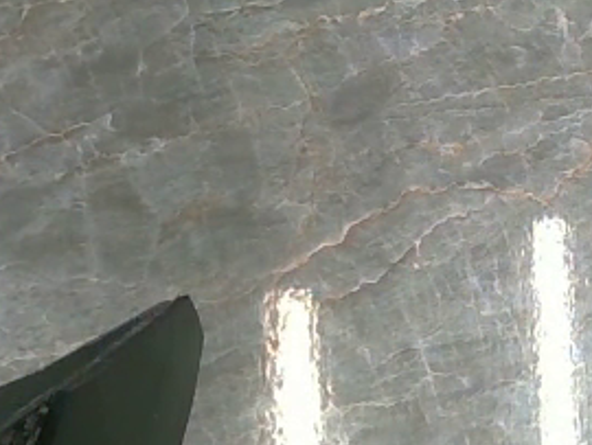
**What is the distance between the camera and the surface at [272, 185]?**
Approximately 332 millimetres.

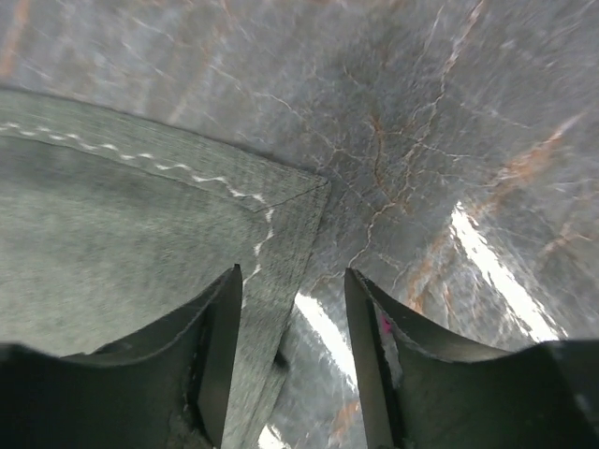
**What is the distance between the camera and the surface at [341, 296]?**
Approximately 170 millimetres.

